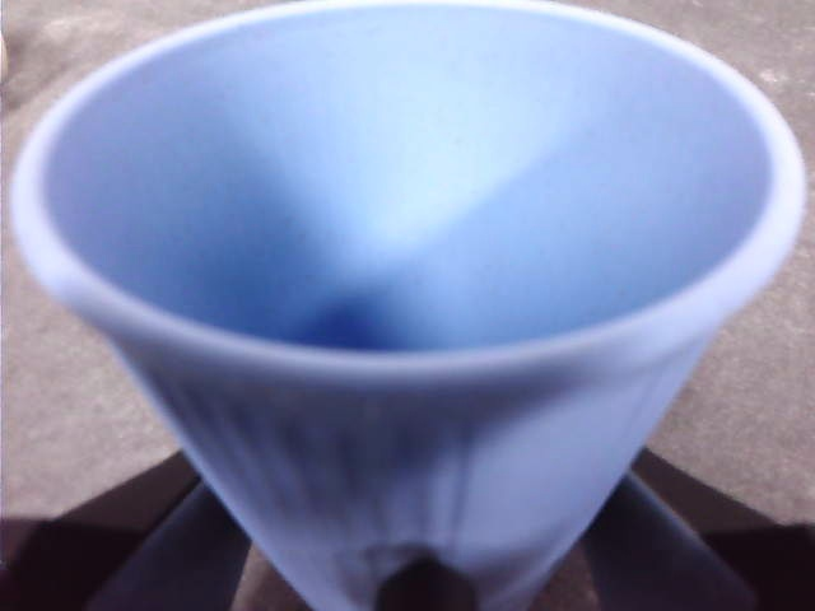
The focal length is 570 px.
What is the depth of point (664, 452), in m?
0.156
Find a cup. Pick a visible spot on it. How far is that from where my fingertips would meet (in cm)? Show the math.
Where the fingertips would meet: pixel (417, 414), depth ≈ 13.4 cm
Cup: pixel (411, 255), depth ≈ 11.7 cm
Forward = object depth - fingertip depth = 11.7 - 13.4 = -1.7 cm
Right of the fingertips ≈ -0.1 cm
Down from the fingertips ≈ -3.6 cm
Straight-line distance = sqrt(forward^2 + right^2 + down^2) = sqrt((-1.7)^2 + (-0.1)^2 + (-3.6)^2) = 4.0 cm
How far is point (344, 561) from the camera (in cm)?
7.4
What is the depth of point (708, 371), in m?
0.170
